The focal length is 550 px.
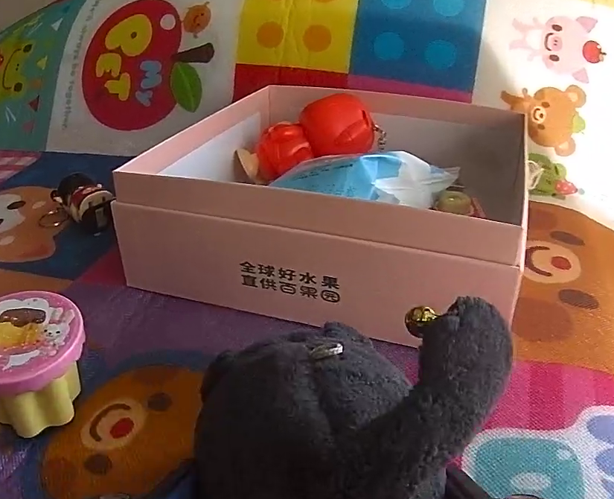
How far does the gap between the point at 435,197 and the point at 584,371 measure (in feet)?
0.455

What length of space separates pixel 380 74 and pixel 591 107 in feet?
0.557

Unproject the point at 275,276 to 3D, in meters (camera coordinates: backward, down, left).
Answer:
(-0.257, 0.012, 0.014)

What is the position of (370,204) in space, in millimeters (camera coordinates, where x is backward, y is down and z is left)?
(-227, -19, -26)

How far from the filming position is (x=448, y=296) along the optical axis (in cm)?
23.0

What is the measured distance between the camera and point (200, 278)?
275 millimetres

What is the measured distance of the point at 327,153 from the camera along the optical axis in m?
0.369

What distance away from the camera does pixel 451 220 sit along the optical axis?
0.217 metres

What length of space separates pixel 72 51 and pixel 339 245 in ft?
1.415

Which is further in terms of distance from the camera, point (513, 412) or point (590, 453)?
point (513, 412)

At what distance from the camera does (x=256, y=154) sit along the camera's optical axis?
383 mm

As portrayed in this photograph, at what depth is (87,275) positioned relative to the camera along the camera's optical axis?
31.6 cm

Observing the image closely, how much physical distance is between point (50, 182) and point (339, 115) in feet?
0.868

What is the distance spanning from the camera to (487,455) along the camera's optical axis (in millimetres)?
194

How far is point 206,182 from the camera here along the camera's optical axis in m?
0.251

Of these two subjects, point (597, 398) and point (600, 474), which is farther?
point (597, 398)

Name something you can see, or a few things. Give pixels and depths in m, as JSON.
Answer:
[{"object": "red toy", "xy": [318, 135], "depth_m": 0.368}, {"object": "blue packet", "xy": [370, 176], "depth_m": 0.268}, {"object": "pink box", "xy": [310, 255], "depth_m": 0.245}, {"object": "black plush toy", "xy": [340, 448], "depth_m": 0.098}]

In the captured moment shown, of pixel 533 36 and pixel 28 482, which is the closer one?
pixel 28 482
